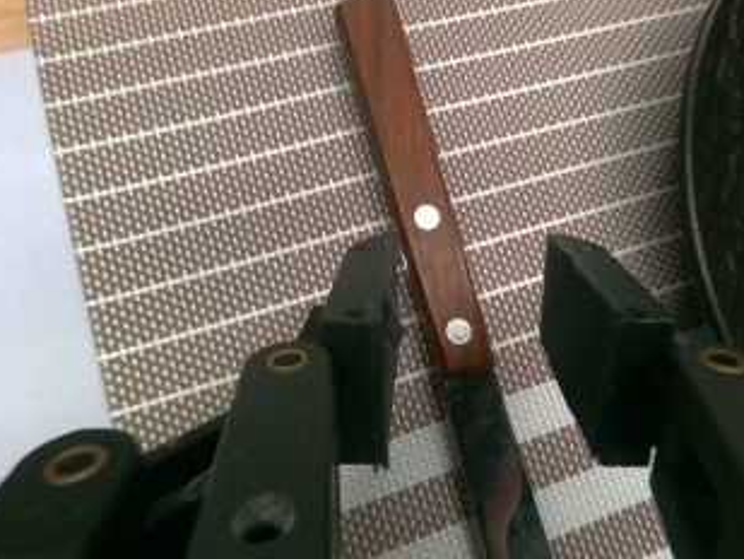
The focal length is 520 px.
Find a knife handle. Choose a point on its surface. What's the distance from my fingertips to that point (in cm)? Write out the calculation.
Where the fingertips would meet: at (465, 279), depth ≈ 11.2 cm
Knife handle: at (367, 18), depth ≈ 13.0 cm
Forward = object depth - fingertip depth = 13.0 - 11.2 = 1.8 cm
Right of the fingertips ≈ -2.3 cm
Down from the fingertips ≈ -6.5 cm
Distance = √(forward² + right² + down²) = √(1.8² + (-2.3)² + (-6.5)²) = 7.1 cm
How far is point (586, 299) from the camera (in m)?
0.08
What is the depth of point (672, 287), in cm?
13.6
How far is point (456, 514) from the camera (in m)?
0.12
